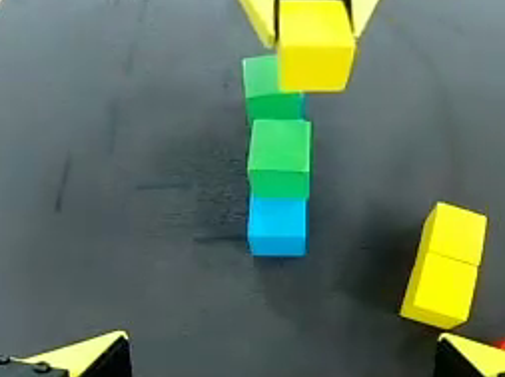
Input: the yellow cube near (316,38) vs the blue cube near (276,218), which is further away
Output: The blue cube
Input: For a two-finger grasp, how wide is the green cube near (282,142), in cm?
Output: 3.0 cm
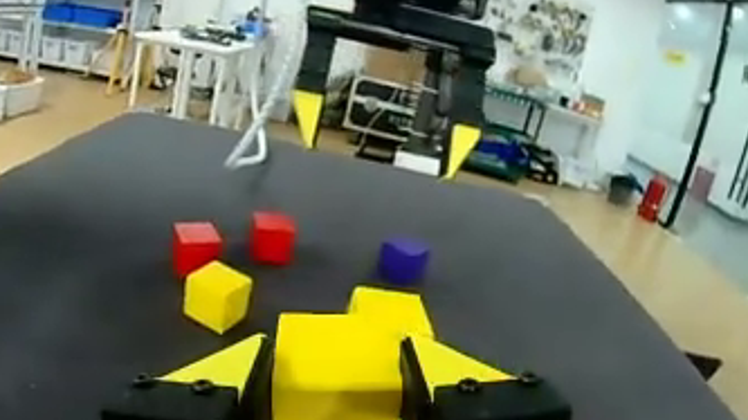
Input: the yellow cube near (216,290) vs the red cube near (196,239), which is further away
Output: The red cube
